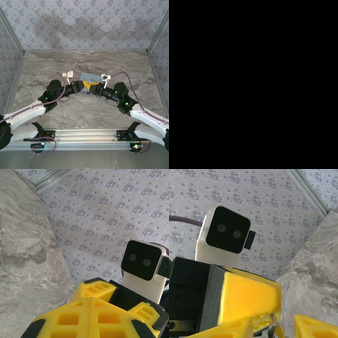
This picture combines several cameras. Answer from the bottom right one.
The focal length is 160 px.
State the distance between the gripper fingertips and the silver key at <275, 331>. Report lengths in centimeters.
Around 0.5 cm.
